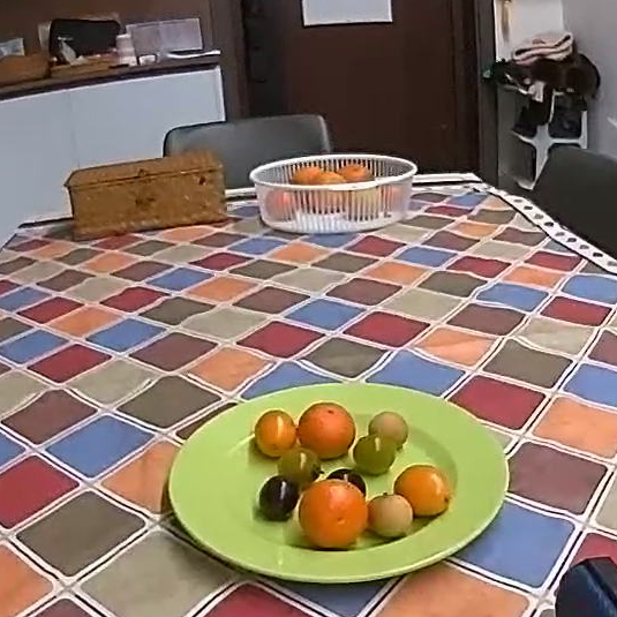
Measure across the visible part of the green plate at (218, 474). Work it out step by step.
True span: about 21.6 cm
Edge pixels: (168, 483), (506, 483)
Span in pixels = 506 - 168 = 338 px
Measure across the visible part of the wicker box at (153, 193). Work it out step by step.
True span: about 24.4 cm
Edge pixels: (71, 204), (221, 185)
Span in pixels = sqrt((221 - 71)^2 + (204 - 185)^2) = 151 px
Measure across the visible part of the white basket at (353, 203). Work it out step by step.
True span: about 22.9 cm
Edge pixels: (257, 197), (410, 189)
Span in pixels = sqrt((410 - 257)^2 + (197 - 189)^2) = 153 px
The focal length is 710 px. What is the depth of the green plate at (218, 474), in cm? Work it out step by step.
Distance = focal length * true span / span in pixels = 710 * 21.6 / 338 = 45.4 cm
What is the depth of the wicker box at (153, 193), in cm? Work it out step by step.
Distance = focal length * true span / span in pixels = 710 * 24.4 / 151 = 114.7 cm
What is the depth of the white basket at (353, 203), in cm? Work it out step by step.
Distance = focal length * true span / span in pixels = 710 * 22.9 / 153 = 106.3 cm
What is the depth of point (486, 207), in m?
1.104
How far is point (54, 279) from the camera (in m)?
0.937
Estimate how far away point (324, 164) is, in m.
1.192
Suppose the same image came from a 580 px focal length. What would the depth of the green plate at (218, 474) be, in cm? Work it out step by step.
Distance = focal length * true span / span in pixels = 580 * 21.6 / 338 = 37.1 cm
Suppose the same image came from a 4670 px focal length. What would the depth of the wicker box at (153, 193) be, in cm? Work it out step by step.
Distance = focal length * true span / span in pixels = 4670 * 24.4 / 151 = 754.6 cm
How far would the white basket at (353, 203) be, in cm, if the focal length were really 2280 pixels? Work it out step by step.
Distance = focal length * true span / span in pixels = 2280 * 22.9 / 153 = 341.3 cm
